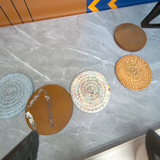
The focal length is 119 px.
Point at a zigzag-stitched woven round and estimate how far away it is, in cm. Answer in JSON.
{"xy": [90, 91], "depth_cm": 31.2}
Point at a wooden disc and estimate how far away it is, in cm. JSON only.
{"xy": [130, 37], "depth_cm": 39.8}
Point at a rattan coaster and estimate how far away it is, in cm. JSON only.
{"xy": [133, 72], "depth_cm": 34.7}
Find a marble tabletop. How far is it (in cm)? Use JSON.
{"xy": [56, 47], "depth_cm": 37.3}
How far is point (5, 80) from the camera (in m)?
0.31
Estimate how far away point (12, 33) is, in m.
0.39
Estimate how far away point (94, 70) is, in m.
0.35
